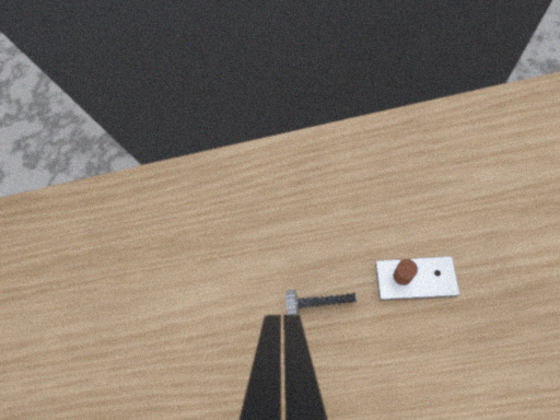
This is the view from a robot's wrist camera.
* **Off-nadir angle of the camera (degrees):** 24
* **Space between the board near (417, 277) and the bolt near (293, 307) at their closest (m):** 0.019
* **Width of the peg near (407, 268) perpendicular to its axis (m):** 0.016
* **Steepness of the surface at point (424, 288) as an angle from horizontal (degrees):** 0
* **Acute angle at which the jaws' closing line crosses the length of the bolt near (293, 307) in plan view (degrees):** 4
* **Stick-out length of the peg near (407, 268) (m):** 0.028
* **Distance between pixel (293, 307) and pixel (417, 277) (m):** 0.105
